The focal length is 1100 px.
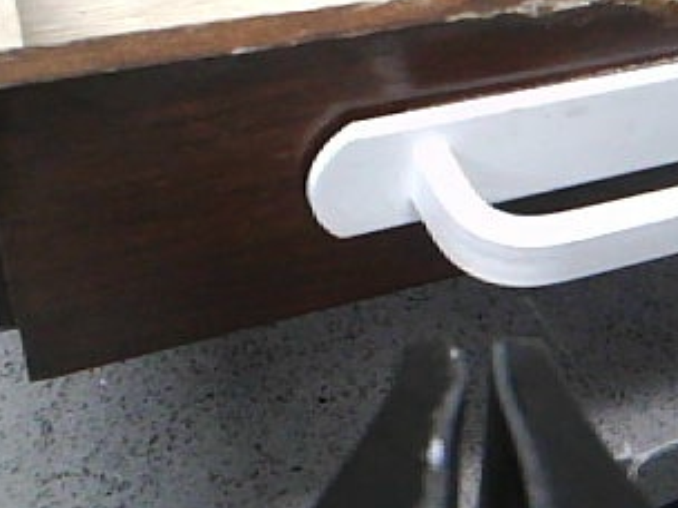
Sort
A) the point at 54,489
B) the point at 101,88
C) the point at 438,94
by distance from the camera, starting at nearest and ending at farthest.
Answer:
the point at 101,88 < the point at 438,94 < the point at 54,489

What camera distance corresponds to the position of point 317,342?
1.250ft

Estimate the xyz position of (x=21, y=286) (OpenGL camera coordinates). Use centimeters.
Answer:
(-5.7, -0.5, -21.3)

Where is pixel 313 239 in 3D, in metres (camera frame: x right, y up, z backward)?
(-0.005, 0.003, -0.229)

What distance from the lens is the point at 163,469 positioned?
34.7 cm

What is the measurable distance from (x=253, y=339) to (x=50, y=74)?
209mm

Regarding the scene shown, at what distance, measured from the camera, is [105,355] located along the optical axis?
0.771ft

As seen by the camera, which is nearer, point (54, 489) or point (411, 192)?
point (411, 192)

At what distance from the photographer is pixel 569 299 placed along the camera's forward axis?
398 mm

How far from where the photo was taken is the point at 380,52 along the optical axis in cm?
19.8

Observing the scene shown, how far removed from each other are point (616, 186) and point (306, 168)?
71 millimetres

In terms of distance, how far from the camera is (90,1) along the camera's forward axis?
1.026ft

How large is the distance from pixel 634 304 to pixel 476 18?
223mm

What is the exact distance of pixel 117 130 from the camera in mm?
193

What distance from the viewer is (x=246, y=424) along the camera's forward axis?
358mm

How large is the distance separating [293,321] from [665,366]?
0.13m

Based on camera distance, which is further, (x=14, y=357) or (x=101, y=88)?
(x=14, y=357)

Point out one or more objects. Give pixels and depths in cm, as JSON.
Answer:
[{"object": "pulled-out drawer", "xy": [172, 223], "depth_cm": 21.3}]
